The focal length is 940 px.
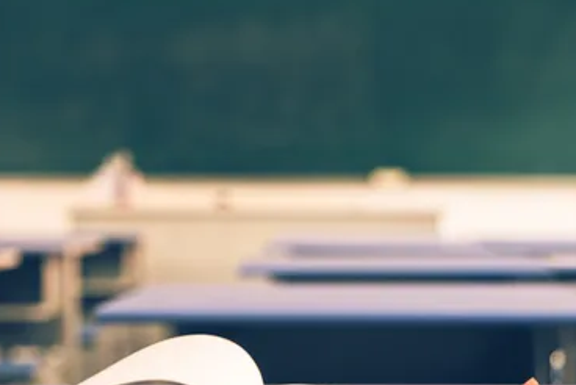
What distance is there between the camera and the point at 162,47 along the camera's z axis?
5.70 metres

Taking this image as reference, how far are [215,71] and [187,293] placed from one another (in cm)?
395

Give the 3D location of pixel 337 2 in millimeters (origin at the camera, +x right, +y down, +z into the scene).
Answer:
(293, -1125, 5611)

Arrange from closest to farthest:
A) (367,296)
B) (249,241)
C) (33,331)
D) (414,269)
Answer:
(367,296) → (414,269) → (33,331) → (249,241)

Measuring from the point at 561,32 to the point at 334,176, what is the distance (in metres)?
1.57

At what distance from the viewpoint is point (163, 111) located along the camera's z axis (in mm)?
5685

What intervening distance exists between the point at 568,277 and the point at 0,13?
439 cm

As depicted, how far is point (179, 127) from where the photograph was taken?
5680 millimetres

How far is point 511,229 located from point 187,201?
1.93 m

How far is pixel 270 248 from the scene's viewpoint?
3100 millimetres

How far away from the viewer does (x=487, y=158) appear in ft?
18.2

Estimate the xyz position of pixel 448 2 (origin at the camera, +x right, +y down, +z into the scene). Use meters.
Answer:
(0.95, -1.12, 5.56)

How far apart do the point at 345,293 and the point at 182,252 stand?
323 cm

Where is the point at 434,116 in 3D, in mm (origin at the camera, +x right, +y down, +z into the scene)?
(870, -451, 5600)

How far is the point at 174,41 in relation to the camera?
5683 mm

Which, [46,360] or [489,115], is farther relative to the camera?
[489,115]

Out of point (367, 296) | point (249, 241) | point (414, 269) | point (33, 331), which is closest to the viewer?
point (367, 296)

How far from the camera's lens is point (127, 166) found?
545 cm

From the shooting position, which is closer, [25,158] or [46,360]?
[46,360]

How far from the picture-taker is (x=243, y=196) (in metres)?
5.66

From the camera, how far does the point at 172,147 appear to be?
18.6 feet

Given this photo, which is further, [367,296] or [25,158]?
[25,158]

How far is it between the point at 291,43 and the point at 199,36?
55 centimetres
